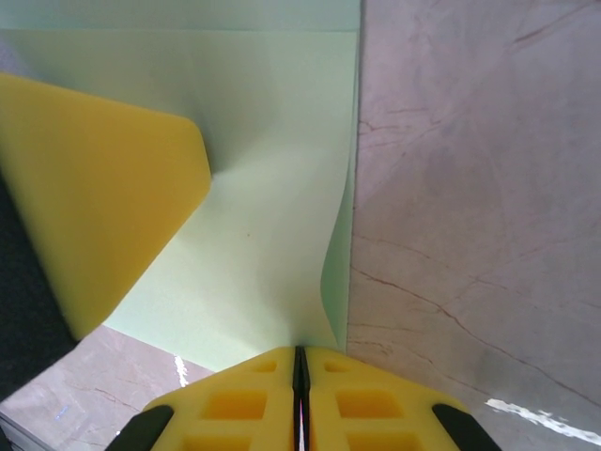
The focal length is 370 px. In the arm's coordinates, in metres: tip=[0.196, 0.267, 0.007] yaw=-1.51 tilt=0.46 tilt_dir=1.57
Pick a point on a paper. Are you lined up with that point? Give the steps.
Paper: pixel (230, 291)
Spot straight below the gripper: (303, 363)
Gap right in the picture ≈ -0.021 m
Gap up in the picture ≈ 0.016 m
Picture right, in the arm's axes = (cos(yaw), sin(yaw)) = (cos(-1.51), sin(-1.51)) = (0.061, -0.998)
Picture up, in the arm's axes = (-sin(yaw), cos(yaw)) = (0.998, 0.061)
Move = gap right * picture right + gap up * picture up = -0.021 * (0.061, -0.998) + 0.016 * (0.998, 0.061) = (0.015, 0.022) m
Target = tip + move = (0.196, 0.267) + (0.015, 0.022) = (0.211, 0.289) m
Length of the move = sqrt(0.015^2 + 0.022^2) = 0.027 m
Lined up (within 0.02 m)? 0.027 >= 0.02, so no
